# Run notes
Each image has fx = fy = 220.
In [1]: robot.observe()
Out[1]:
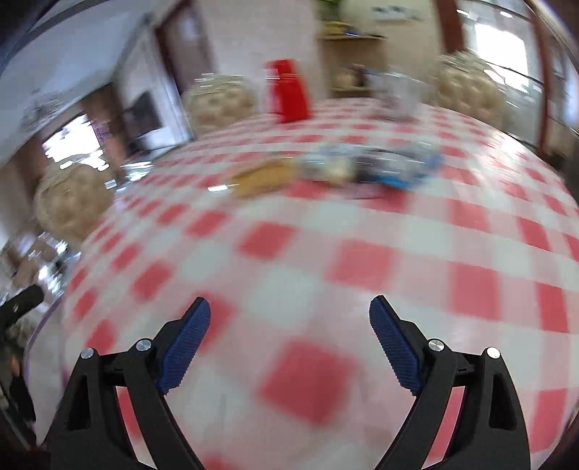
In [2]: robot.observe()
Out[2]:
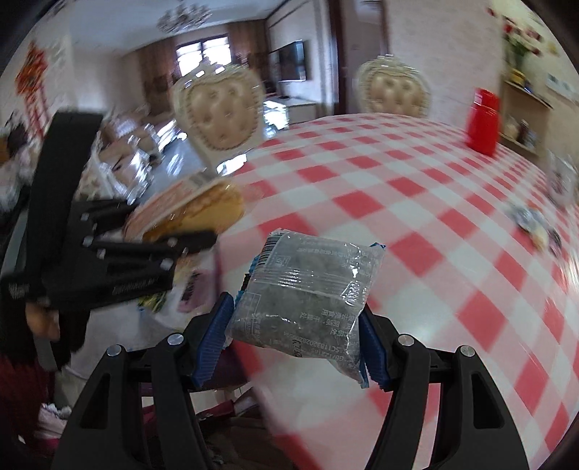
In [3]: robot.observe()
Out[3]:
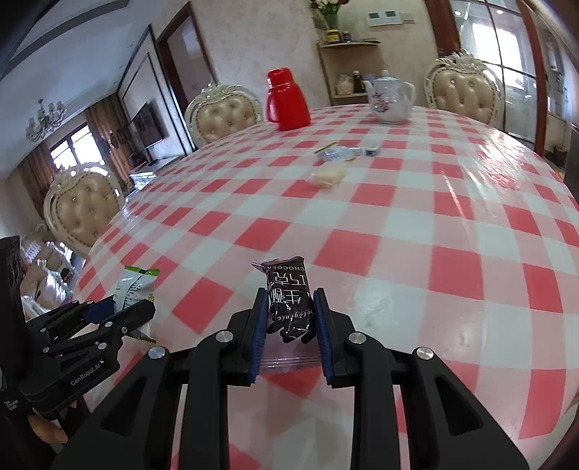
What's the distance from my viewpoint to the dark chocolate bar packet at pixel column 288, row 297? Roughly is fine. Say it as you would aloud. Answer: twelve centimetres
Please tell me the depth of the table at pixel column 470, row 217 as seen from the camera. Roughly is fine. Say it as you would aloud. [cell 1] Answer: twenty-one centimetres
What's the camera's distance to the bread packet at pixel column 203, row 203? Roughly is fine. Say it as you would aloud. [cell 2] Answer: sixteen centimetres
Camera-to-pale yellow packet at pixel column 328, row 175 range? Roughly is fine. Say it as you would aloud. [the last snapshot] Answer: thirty-two centimetres
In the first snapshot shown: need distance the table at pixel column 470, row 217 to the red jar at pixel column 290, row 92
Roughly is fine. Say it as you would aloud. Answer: sixty-five centimetres
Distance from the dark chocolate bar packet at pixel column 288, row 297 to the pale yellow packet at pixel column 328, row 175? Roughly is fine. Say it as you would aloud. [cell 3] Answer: twenty-four centimetres
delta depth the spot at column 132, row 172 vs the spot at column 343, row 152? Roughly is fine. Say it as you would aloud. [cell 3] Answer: three hundred twenty-eight centimetres
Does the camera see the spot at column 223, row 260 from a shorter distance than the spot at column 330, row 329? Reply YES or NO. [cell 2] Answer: NO
